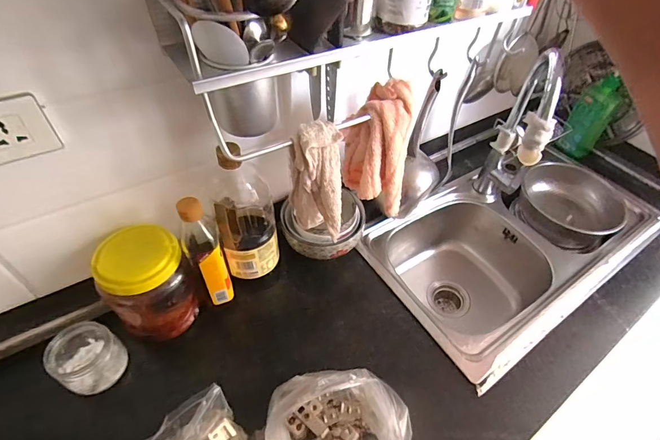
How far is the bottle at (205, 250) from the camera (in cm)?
58.2
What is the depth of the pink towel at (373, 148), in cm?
60.4
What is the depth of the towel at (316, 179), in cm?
56.1
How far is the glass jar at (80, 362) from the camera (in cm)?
56.1
